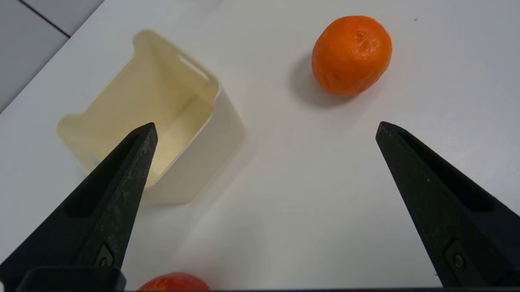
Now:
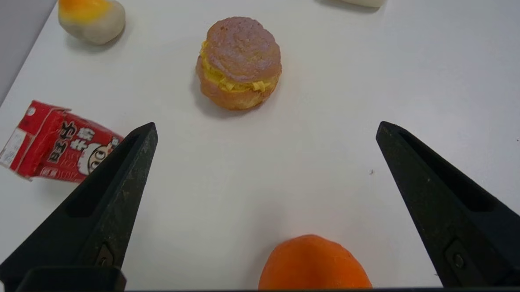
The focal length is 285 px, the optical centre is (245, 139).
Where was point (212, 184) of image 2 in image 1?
[297, 6]
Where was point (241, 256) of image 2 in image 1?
[302, 51]
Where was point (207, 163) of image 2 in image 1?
out of view
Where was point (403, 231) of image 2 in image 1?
[425, 59]
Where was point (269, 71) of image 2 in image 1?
out of view
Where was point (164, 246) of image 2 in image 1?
[251, 36]
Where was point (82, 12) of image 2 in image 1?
out of view
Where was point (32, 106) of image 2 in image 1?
out of view
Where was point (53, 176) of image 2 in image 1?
out of view
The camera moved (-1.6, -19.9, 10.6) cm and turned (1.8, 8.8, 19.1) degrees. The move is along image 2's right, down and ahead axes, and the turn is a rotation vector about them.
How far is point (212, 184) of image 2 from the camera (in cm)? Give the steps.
Match in image 1: (297, 6)
Lens distortion: small
Corrected for the turn = (297, 6) rotated by (-1.8, -8.8, -19.1) degrees = (209, 15)
Disparity in y = 15 - 184 = -169 px
Pixels from centre = 15 - 139 = -124 px
Depth = (focal length * move down - pixels from centre * move ahead) / disparity = (285 * (-19.9) - (-124) * 10.6) / (-169) = (-5671.5 - (-1314.4)) / (-169) = -4357.1 / (-169) = 25.8 cm
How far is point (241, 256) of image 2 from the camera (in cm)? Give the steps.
Match in image 1: (302, 51)
Lens distortion: small
Corrected for the turn = (302, 51) rotated by (-1.8, -8.8, -19.1) degrees = (228, 55)
Disparity in y = 55 - 256 = -201 px
Pixels from centre = 55 - 139 = -84 px
Depth = (focal length * move down - pixels from centre * move ahead) / disparity = (285 * (-19.9) - (-84) * 10.6) / (-201) = (-5671.5 - (-890.4)) / (-201) = -4781.1 / (-201) = 23.8 cm
